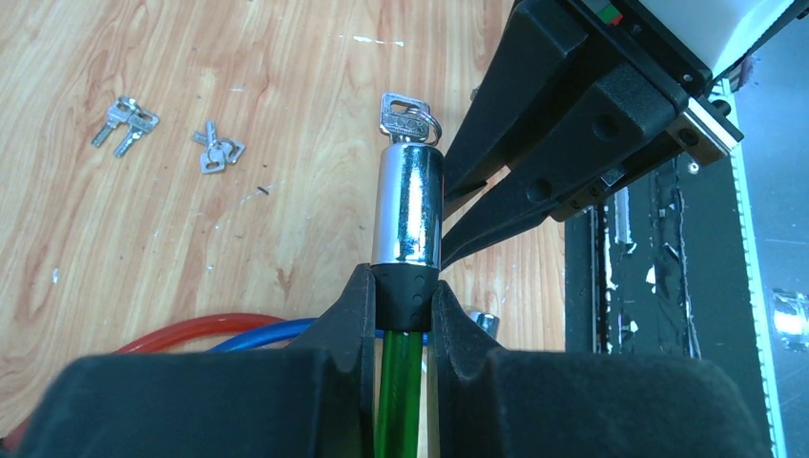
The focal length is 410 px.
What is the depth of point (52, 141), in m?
0.30
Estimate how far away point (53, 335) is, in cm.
26.0
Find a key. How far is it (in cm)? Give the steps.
Position in the image: (125, 107)
Endpoints: (96, 134), (133, 99)
Span in the image = sqrt((133 - 96)**2 + (134 - 99)**2) = 51 px
True span ~ 3.7 cm
Distance from the camera = focal length * true span / span in the image = 410 * 3.7 / 51 = 29.7 cm
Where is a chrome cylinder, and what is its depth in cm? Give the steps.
Position in the image: (411, 164)
Endpoints: (405, 263), (414, 143)
Span in the image = sqrt((414 - 405)**2 + (263 - 143)**2) = 120 px
True span ~ 3.8 cm
Distance from the camera = focal length * true span / span in the image = 410 * 3.8 / 120 = 13.0 cm
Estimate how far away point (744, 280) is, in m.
0.32
